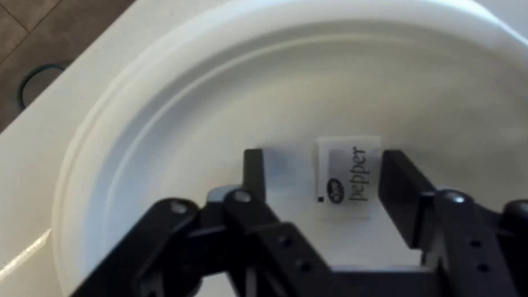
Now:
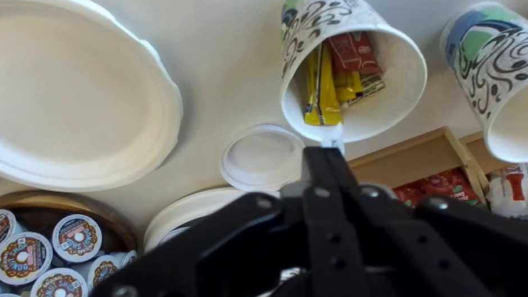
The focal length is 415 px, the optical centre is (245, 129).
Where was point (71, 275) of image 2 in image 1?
out of view
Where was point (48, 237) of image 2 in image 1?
out of view
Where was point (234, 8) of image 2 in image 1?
out of view
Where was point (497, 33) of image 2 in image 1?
out of view
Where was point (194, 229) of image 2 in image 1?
on the gripper
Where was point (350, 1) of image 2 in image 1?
out of view
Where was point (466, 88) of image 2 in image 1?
out of view
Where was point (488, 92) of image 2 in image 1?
out of view
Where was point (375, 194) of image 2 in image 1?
on the gripper
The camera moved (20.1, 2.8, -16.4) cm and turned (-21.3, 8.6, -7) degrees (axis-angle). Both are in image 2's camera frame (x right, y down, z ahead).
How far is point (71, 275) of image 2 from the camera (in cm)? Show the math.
Same point in image 1: out of view, so can't triangulate
Depth by eye ≈ 39.7 cm
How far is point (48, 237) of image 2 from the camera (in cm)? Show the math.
Same point in image 1: out of view, so can't triangulate
Depth by eye ≈ 41.7 cm
